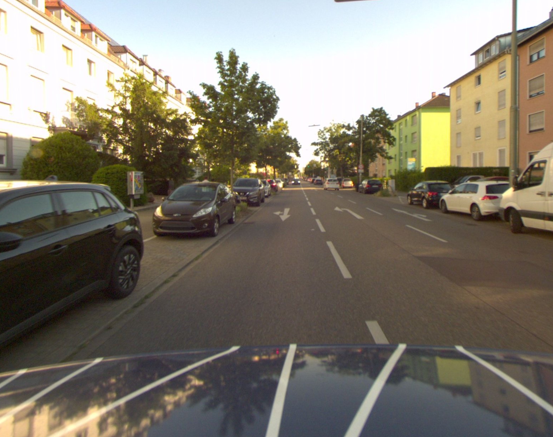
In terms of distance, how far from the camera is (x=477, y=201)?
1159 centimetres

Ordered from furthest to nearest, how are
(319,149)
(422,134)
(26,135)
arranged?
(319,149)
(422,134)
(26,135)

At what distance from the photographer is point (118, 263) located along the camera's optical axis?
14.3 feet

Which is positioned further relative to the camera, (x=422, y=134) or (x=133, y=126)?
(x=422, y=134)

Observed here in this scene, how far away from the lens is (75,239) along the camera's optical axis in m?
3.65

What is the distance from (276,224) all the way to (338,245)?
4156mm

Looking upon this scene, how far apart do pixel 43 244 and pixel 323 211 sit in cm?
1375

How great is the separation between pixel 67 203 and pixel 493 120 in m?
34.9

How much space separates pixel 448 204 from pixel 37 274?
14496 millimetres

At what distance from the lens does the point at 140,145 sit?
18.2m

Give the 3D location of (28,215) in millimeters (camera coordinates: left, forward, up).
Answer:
(2285, 3150, 42)

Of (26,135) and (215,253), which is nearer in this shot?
(215,253)

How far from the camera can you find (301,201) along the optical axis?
22596 millimetres

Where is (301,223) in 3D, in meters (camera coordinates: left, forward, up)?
(-0.98, 11.99, -0.16)

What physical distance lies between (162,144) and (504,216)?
65.9 feet

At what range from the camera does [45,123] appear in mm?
18894

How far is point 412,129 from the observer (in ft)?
162

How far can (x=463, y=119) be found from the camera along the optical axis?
111 feet

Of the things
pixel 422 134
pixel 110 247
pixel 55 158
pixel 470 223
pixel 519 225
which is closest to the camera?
pixel 110 247

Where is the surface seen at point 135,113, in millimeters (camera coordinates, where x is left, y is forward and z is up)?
(9108, 20905, 6836)

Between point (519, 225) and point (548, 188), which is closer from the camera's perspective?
point (548, 188)

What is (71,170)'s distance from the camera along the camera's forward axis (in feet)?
53.1

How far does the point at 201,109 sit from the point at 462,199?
1111 centimetres
